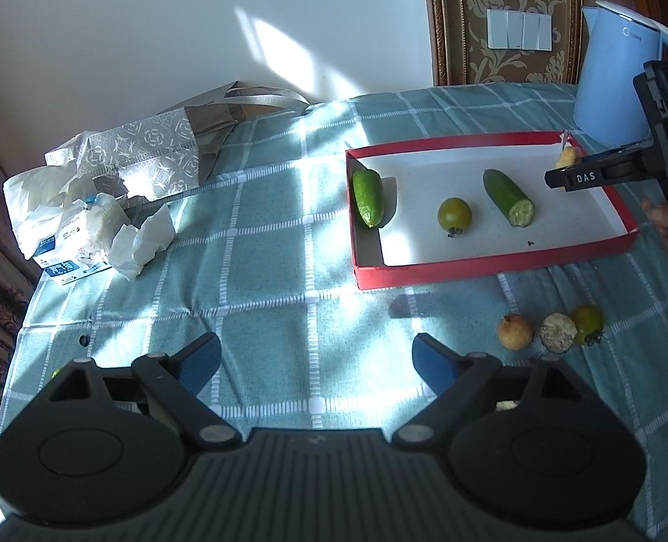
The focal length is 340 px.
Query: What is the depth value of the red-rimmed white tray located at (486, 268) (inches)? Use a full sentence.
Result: The red-rimmed white tray located at (486, 268) lies at roughly 11.0 inches from the camera.
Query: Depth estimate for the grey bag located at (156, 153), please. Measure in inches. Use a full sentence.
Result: From the viewpoint of this photo, the grey bag located at (156, 153) is 16.6 inches away.
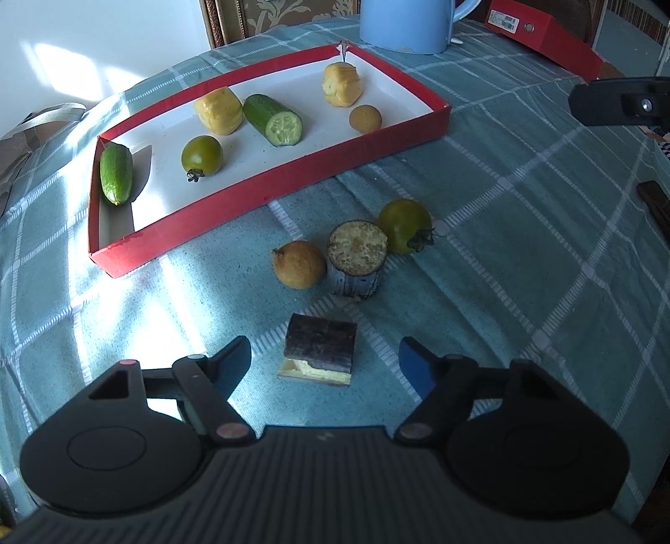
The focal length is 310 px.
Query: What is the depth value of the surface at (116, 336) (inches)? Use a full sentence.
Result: The surface at (116, 336) lies at roughly 6.9 inches from the camera.
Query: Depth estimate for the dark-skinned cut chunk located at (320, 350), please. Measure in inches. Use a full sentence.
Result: From the viewpoint of this photo, the dark-skinned cut chunk located at (320, 350) is 5.5 inches away.
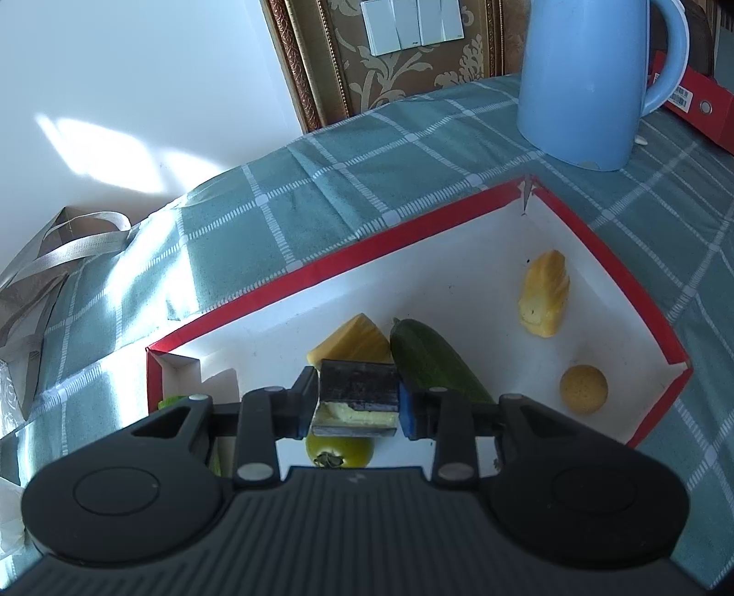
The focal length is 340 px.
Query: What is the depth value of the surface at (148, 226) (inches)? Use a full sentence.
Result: The surface at (148, 226) lies at roughly 13.7 inches from the camera.
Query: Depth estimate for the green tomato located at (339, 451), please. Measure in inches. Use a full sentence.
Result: From the viewpoint of this photo, the green tomato located at (339, 451) is 5.7 inches away.
